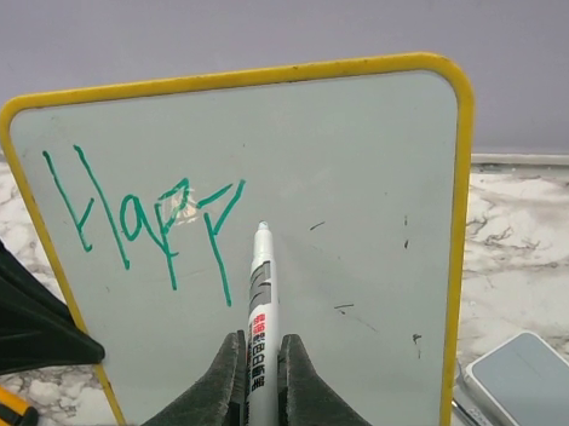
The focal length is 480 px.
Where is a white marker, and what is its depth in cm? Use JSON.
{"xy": [260, 402], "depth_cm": 11.2}
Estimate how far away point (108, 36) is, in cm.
56.2
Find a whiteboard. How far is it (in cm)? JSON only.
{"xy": [150, 180], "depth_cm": 21.8}
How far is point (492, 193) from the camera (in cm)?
52.2
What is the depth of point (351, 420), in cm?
8.4
